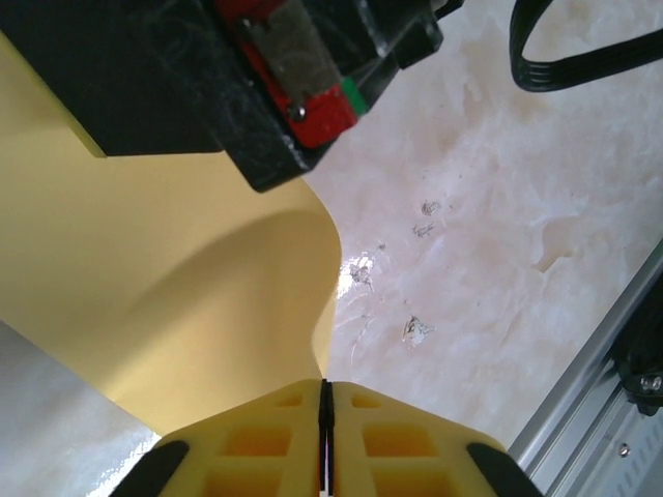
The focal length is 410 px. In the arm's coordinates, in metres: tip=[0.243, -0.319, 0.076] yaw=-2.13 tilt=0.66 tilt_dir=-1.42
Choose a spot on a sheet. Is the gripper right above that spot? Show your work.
Sheet: at (177, 300)
Spot straight below the gripper: (244, 341)
Offset right in the picture ≈ -0.023 m
Offset up in the picture ≈ 0.015 m
Picture right, in the arm's axes = (cos(yaw), sin(yaw)) = (cos(-2.13), sin(-2.13)) = (-0.531, -0.848)
Picture up, in the arm's axes = (-sin(yaw), cos(yaw)) = (0.848, -0.531)
Move = offset right × picture right + offset up × picture up = -0.023 × (-0.531, -0.848) + 0.015 × (0.848, -0.531) = (0.025, 0.012) m
Target = tip + move = (0.243, -0.319) + (0.025, 0.012) = (0.268, -0.307) m
Length of the move = √(0.025² + 0.012²) = 0.028 m
Lined up (within 0.02 m)? 0.028 ≥ 0.02, so no
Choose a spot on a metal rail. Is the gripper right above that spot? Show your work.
Metal rail: at (591, 384)
Spot straight below the gripper: (244, 341)
Offset right in the picture ≈ 0.234 m
Offset up in the picture ≈ -0.059 m
Picture right, in the arm's axes = (cos(yaw), sin(yaw)) = (cos(-2.13), sin(-2.13)) = (-0.531, -0.848)
Picture up, in the arm's axes = (-sin(yaw), cos(yaw)) = (0.848, -0.531)
Move = offset right × picture right + offset up × picture up = 0.234 × (-0.531, -0.848) + (-0.059) × (0.848, -0.531) = (-0.174, -0.167) m
Target = tip + move = (0.243, -0.319) + (-0.174, -0.167) = (0.069, -0.486) m
Length of the move = √((-0.174)² + (-0.167)²) = 0.241 m
Lined up (within 0.02 m)? 0.241 ≥ 0.02, so no
